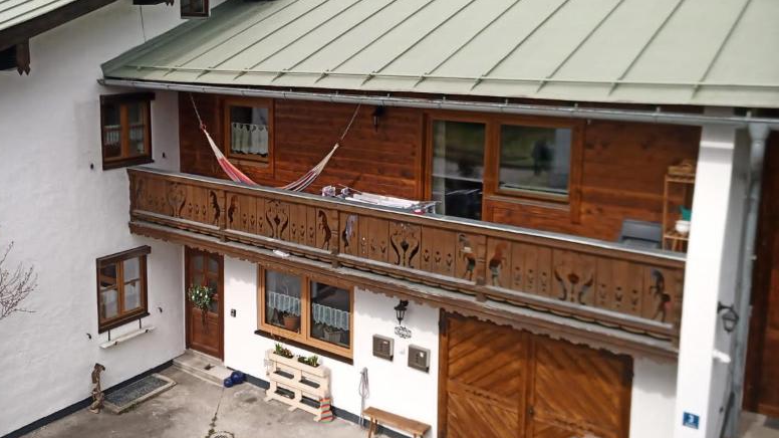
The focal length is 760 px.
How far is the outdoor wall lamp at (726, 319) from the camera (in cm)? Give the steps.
Opposite edges: (720, 301), (731, 332)
Actual size ≈ 39.1 cm
Size in the image = √((731 − 720)² + (332 − 301)²) = 33 px
Distance = focal length × actual size ÷ size in the image = 760 × 39.1 ÷ 33 = 900.5 cm
